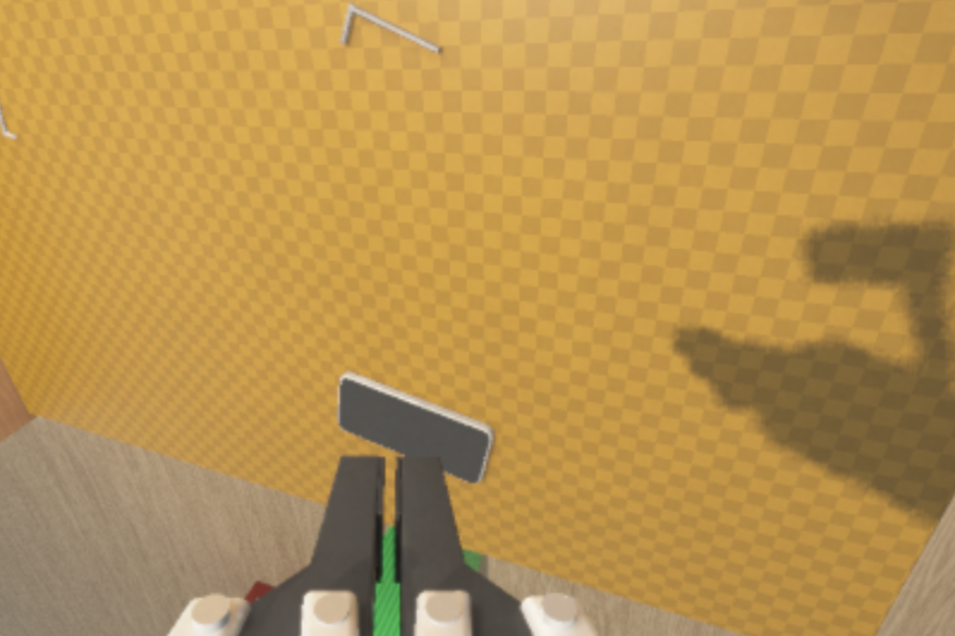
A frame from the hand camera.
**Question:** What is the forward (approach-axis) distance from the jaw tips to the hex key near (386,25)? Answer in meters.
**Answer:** Something like 0.295 meters.

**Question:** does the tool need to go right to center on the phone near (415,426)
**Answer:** Yep

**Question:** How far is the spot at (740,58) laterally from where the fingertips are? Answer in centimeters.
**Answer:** Roughly 17.9 centimeters to the right.

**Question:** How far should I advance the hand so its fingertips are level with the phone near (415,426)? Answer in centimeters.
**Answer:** About 34.4 centimeters along the axis.

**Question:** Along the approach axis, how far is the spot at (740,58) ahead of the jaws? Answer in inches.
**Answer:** Looks like 8.6 inches.

